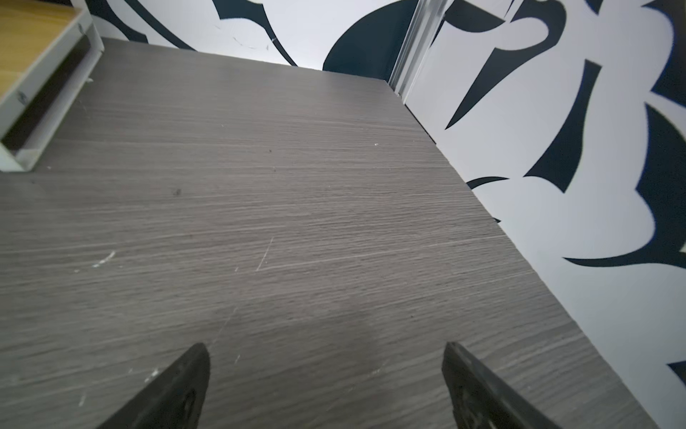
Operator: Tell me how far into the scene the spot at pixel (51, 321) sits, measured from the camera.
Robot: Roughly 114 mm.
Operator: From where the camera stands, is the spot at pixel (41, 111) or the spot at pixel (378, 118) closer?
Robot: Going with the spot at pixel (41, 111).
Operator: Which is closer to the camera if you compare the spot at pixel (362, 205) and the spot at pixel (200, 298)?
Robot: That's the spot at pixel (200, 298).
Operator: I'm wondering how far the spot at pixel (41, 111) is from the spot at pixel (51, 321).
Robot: Best guess: 181 mm.
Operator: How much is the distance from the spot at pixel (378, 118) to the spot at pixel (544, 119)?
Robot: Roughly 190 mm.
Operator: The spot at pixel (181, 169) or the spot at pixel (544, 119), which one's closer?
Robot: The spot at pixel (181, 169) sits closer.
